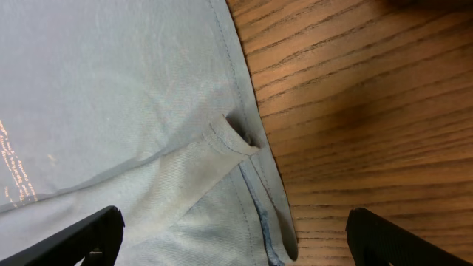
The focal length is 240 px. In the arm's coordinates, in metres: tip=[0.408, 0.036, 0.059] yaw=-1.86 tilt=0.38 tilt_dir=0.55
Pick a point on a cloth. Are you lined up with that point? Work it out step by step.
Cloth: at (123, 72)
Going straight down, the gripper lands at: (263, 167)
Error right in the image: about -0.108 m
Error up in the image: about 0.062 m
Image right, in the arm's axes = (cos(yaw), sin(yaw)) = (cos(-1.86), sin(-1.86)) = (-0.285, -0.958)
Image up, in the arm's axes = (-sin(yaw), cos(yaw)) = (0.958, -0.285)
Move = error right * image right + error up * image up = -0.108 * (-0.285, -0.958) + 0.062 * (0.958, -0.285) = (0.090, 0.086) m
Goal = tip + move = (0.408, 0.036) + (0.090, 0.086) = (0.498, 0.122) m
Distance to move = sqrt(0.090^2 + 0.086^2) = 0.124 m
Lined up (within 0.02 m)? 0.124 >= 0.02, so no
